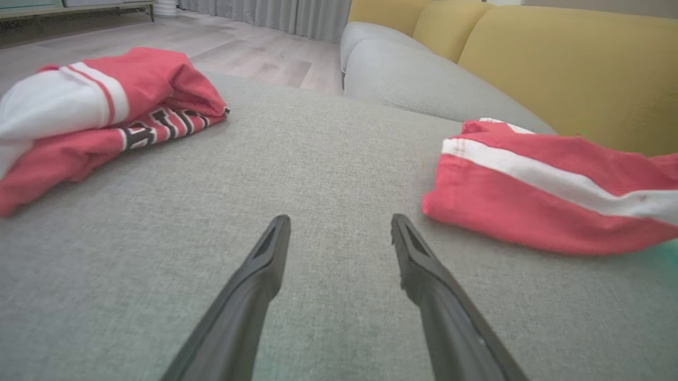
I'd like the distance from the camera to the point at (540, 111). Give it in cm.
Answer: 83.4
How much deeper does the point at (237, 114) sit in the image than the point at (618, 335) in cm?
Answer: 10.8
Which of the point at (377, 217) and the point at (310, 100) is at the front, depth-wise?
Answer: point at (377, 217)
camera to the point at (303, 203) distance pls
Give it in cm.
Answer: 19.0
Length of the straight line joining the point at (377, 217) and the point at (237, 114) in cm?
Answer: 19.1
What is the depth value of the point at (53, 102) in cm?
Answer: 14.9
